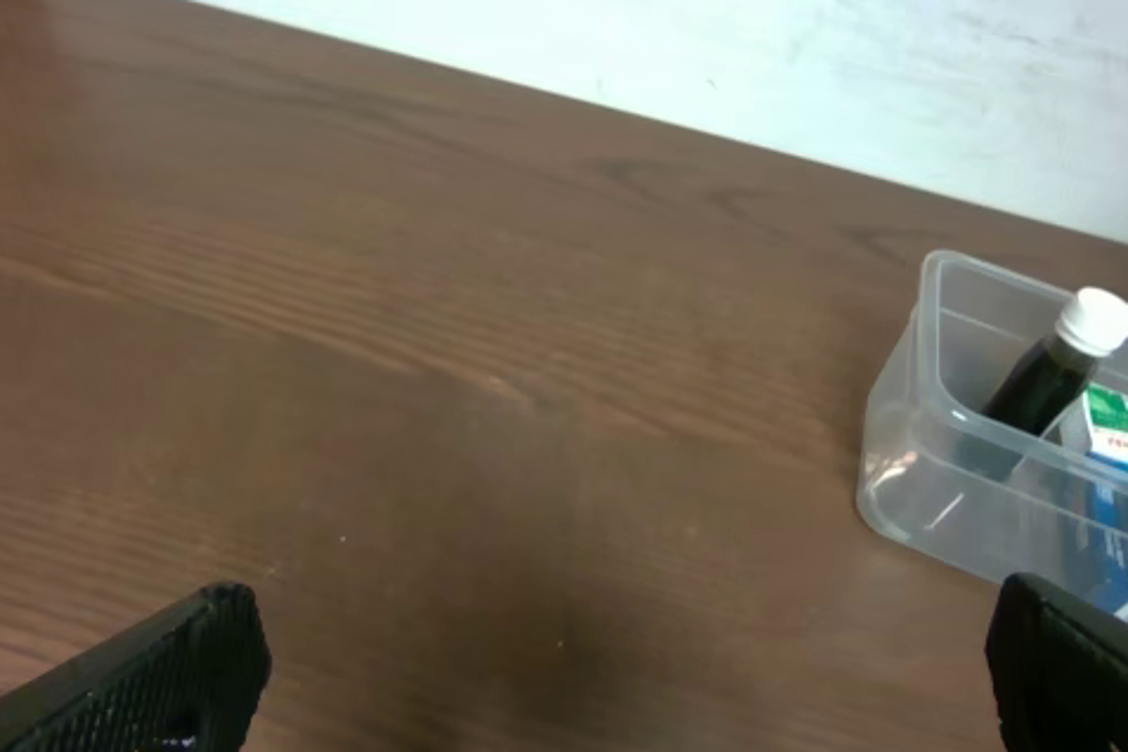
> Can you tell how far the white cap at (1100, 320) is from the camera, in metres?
0.36
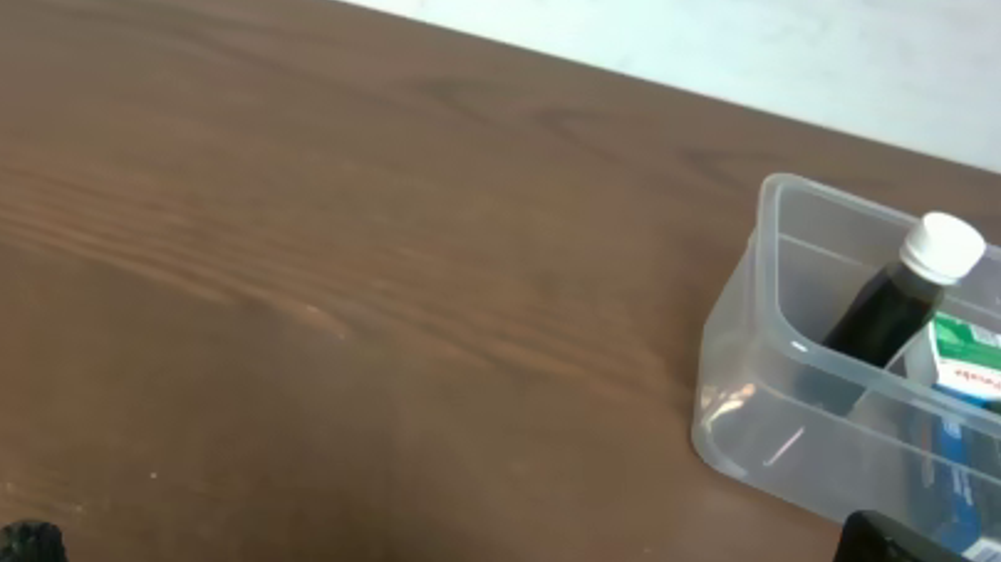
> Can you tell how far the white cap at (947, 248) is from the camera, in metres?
0.36
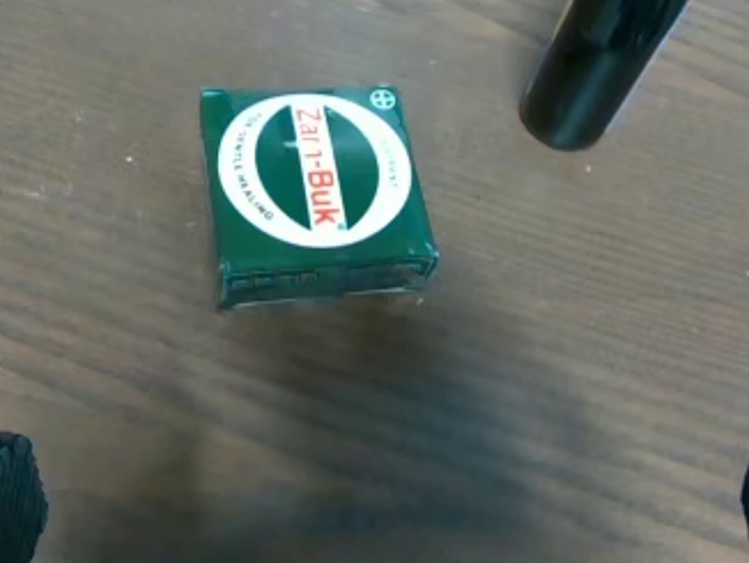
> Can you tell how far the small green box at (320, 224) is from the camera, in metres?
0.21
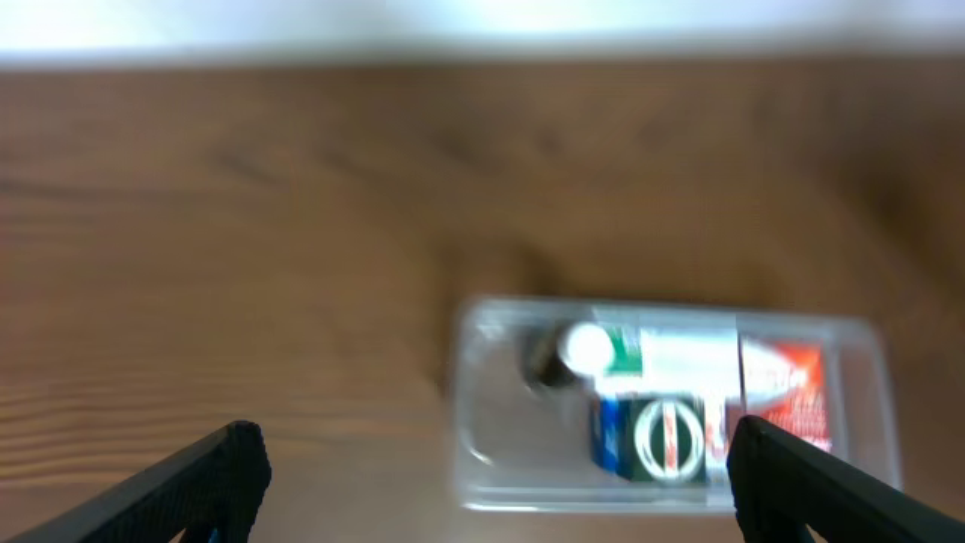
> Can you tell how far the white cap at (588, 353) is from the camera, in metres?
0.31
